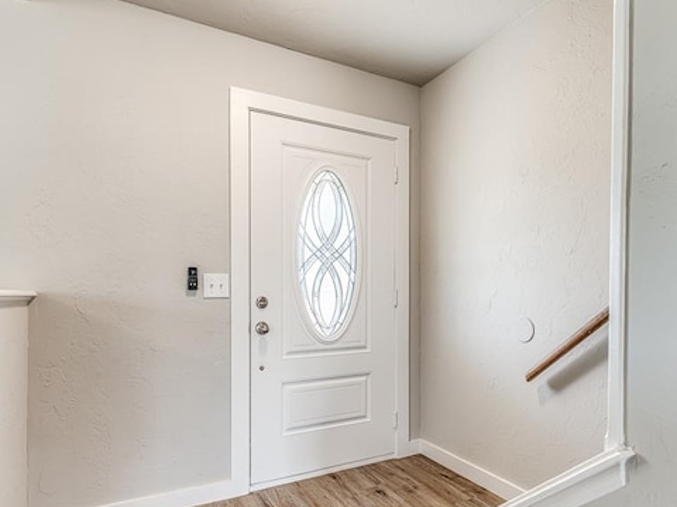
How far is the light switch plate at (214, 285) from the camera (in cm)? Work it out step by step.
Opposite edges: (202, 285), (229, 285)
Actual size ≈ 14.3 cm
Apparent size = 229 − 202 = 27 px
Focal length ≈ 430 px
Depth = focal length × actual size / apparent size = 430 × 14.3 / 27 = 227.7 cm
